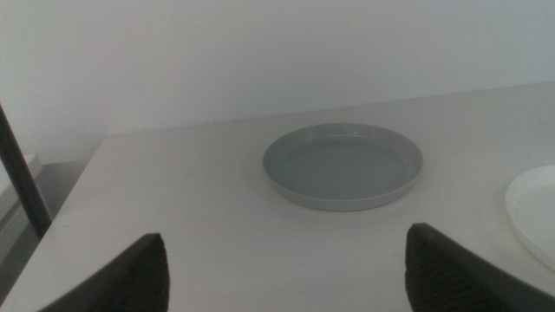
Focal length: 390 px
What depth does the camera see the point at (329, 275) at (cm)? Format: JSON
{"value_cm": 34.1}
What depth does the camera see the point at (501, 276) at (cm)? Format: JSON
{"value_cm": 8.5}
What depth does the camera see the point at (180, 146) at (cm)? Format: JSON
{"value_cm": 59.4}
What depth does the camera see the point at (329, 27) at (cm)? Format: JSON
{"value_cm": 59.6}
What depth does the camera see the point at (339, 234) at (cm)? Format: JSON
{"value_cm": 38.4}
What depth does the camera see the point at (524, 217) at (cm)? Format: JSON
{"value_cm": 38.1}
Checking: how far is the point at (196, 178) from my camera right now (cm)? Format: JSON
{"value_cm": 50.2}
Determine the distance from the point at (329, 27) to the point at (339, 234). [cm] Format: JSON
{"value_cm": 34.5}
